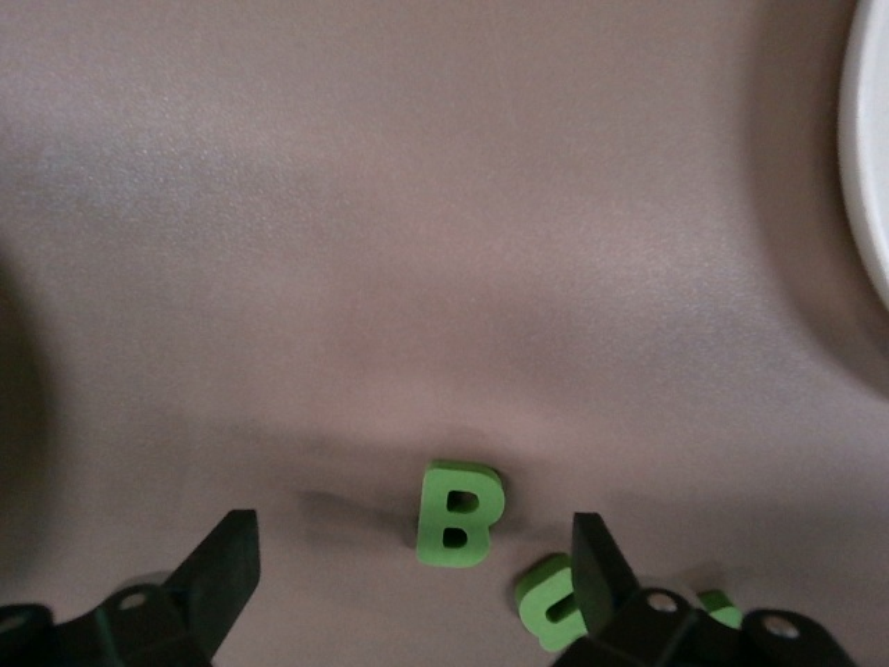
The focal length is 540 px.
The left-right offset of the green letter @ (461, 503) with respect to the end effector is 1.4 cm right.
